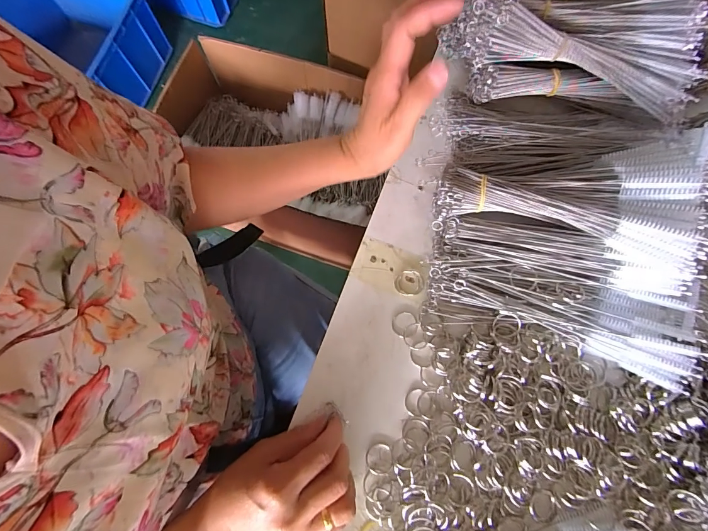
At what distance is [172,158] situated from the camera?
31.2cm

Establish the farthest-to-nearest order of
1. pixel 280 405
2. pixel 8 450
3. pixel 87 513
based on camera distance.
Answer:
pixel 280 405 > pixel 87 513 > pixel 8 450

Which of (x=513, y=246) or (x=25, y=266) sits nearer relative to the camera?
(x=25, y=266)

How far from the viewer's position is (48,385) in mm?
157

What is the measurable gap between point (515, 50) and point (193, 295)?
36.3cm

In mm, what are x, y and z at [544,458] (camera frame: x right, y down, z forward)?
(161, 164, 298)

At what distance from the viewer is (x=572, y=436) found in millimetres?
302

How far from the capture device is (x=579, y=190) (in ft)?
1.008

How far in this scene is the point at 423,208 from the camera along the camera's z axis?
36.9 centimetres

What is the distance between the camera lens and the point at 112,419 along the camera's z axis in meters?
0.191

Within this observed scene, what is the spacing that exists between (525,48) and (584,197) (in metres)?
0.156

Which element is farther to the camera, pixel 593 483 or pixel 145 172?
pixel 593 483

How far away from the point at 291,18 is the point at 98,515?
1524mm

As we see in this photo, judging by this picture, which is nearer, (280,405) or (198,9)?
(280,405)

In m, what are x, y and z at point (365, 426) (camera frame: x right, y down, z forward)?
(0.010, 0.146, 0.319)

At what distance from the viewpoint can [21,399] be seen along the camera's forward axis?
0.496 feet

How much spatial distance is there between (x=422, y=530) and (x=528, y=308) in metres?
0.210

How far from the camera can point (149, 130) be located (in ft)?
0.973

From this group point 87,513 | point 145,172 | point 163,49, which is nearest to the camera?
point 87,513

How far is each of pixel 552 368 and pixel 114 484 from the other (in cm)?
34.0

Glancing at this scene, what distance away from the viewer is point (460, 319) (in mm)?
333

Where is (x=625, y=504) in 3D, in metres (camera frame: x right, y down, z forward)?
(0.230, 0.202, 0.298)

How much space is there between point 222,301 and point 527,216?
321 millimetres
